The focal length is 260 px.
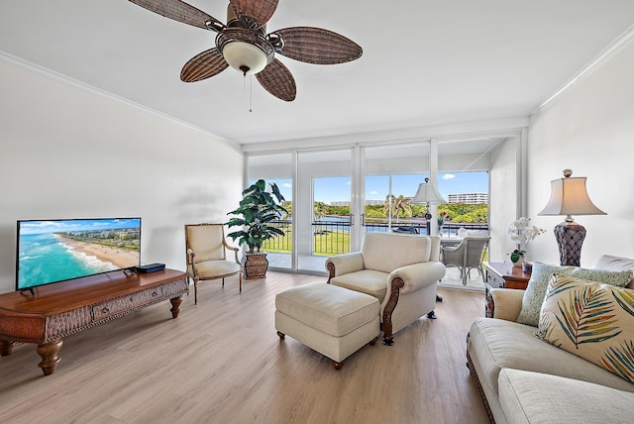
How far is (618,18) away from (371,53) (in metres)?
1.57

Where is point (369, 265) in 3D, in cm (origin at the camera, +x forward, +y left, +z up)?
(298, -60, -61)

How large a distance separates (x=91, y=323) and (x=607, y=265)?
3624 mm

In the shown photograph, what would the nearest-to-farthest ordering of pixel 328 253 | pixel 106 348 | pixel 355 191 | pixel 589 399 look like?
pixel 589 399, pixel 106 348, pixel 355 191, pixel 328 253

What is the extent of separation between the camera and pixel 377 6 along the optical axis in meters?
1.63

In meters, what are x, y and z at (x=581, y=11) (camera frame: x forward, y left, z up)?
(1.66, -1.66, 1.26)

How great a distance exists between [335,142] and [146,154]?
2743mm

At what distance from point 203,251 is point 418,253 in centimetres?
288

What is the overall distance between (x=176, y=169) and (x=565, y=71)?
4.52 metres

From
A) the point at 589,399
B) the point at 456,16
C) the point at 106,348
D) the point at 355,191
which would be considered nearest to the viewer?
the point at 589,399

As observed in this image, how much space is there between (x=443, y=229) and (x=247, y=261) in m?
3.12

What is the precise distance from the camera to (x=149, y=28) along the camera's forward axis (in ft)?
6.06

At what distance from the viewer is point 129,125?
3164mm

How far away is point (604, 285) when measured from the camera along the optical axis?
4.19 ft

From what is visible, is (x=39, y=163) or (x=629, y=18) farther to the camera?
(x=39, y=163)

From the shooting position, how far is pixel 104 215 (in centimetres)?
295

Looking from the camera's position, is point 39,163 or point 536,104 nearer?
point 39,163

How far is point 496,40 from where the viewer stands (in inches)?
76.5

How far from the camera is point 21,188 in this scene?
2.34 metres

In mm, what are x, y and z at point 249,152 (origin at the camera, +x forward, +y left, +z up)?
(5070, 1303, 1151)

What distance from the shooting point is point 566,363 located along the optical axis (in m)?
1.20

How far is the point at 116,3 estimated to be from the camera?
162 centimetres

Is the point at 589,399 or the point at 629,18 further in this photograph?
the point at 629,18
